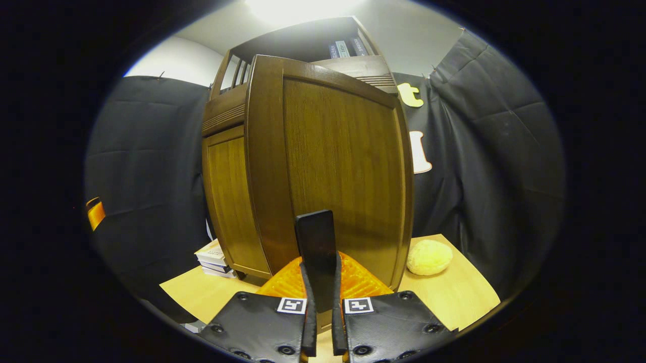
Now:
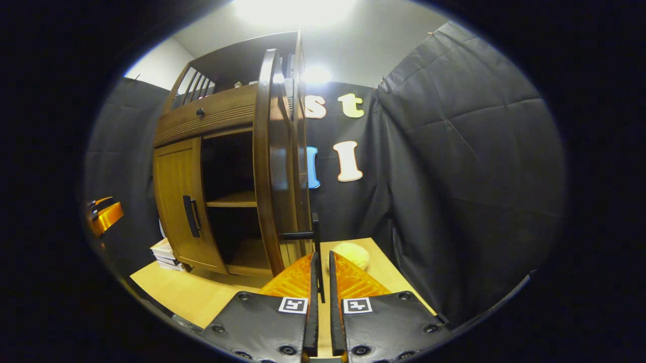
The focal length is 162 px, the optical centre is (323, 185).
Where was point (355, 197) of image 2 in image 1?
[423, 191]
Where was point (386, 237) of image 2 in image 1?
[452, 233]
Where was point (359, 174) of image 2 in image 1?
[429, 166]
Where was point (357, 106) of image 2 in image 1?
[415, 95]
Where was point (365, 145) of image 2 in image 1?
[429, 136]
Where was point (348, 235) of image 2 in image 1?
[416, 232]
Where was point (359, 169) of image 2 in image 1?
[427, 161]
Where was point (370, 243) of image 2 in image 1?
[444, 239]
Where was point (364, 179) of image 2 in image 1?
[432, 171]
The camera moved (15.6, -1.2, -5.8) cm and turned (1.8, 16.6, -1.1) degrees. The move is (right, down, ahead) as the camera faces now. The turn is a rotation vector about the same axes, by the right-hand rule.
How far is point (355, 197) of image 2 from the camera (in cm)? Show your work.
Same point in image 1: (423, 191)
Lens distortion: too large to triangulate
Depth ≈ 119.1 cm
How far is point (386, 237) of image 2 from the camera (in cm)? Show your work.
Same point in image 1: (452, 233)
Lens distortion: too large to triangulate
Depth ≈ 108.4 cm
